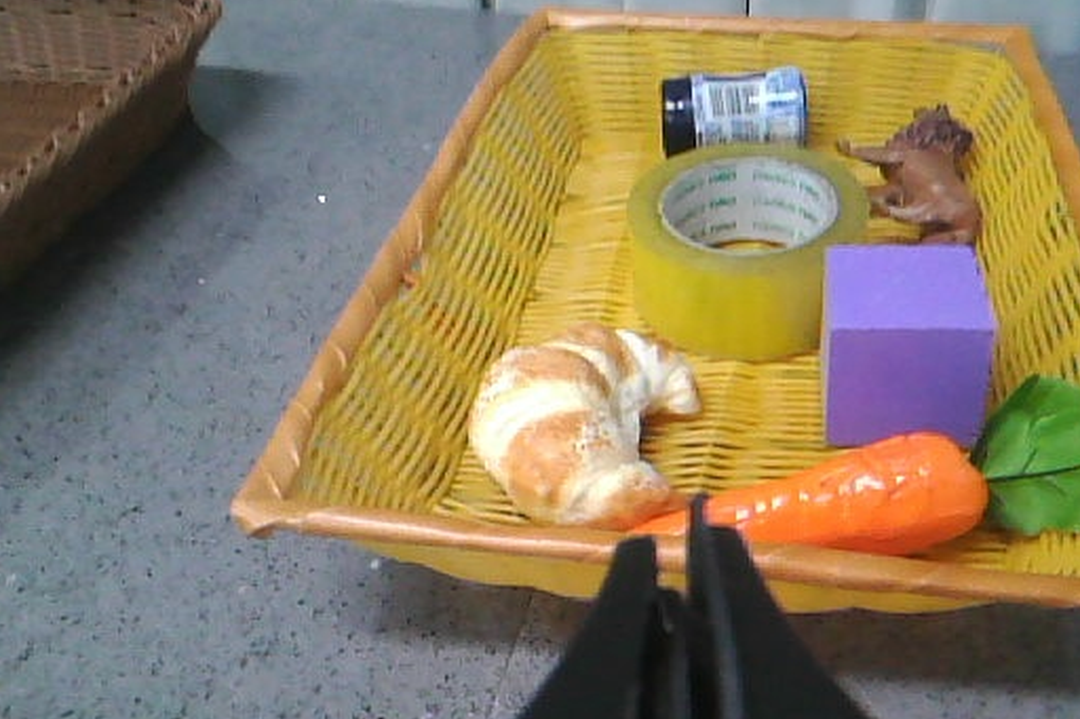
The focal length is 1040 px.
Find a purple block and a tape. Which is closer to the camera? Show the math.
Purple block: pixel (910, 323), depth ≈ 38.0 cm
Tape: pixel (733, 222), depth ≈ 51.9 cm
Compare the depths: 38.0 < 51.9
Closer: purple block
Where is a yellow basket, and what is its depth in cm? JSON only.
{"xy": [507, 249], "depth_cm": 50.1}
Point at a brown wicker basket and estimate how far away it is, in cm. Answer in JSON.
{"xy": [93, 57], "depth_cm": 64.4}
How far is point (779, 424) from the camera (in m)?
0.429
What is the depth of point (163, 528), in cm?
40.6
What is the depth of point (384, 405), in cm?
38.5
